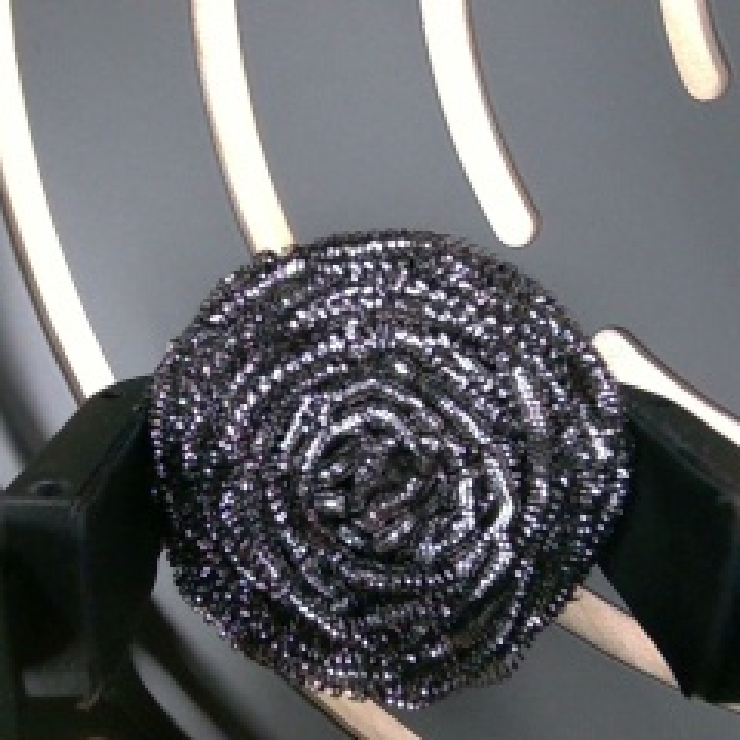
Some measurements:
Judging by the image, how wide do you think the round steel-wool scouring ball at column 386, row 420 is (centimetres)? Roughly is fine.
Roughly 5 centimetres.
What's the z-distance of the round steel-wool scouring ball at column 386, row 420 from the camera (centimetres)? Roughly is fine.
Approximately 7 centimetres.
